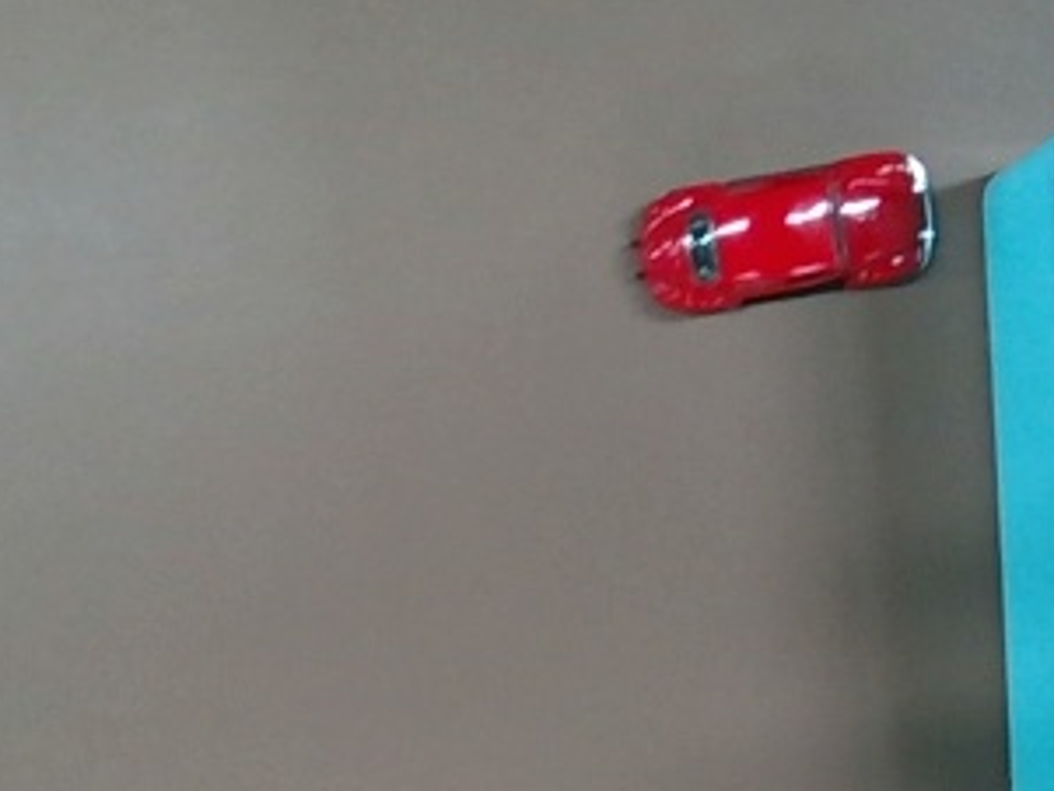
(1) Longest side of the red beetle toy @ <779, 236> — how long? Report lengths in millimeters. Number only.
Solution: 107
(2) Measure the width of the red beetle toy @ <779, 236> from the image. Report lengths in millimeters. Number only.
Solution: 42
